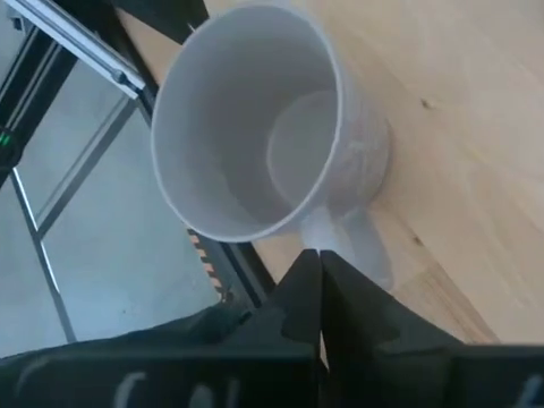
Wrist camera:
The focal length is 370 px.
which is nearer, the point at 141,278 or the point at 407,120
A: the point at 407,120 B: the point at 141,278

A

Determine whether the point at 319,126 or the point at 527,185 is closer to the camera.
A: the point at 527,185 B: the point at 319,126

A

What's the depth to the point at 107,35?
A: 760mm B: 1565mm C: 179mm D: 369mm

D

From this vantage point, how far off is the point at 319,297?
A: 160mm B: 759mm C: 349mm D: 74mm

D

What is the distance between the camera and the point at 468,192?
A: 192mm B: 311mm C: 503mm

A

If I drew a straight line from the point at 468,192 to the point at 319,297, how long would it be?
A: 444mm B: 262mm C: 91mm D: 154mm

D

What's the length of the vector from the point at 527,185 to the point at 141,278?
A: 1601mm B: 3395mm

A

